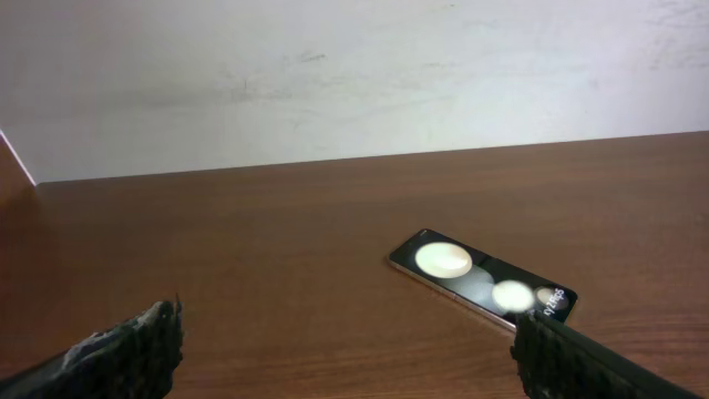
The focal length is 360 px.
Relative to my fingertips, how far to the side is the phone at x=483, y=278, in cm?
right by 12.2 centimetres
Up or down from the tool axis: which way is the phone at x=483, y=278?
down
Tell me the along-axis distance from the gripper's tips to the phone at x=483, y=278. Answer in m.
~0.203 metres
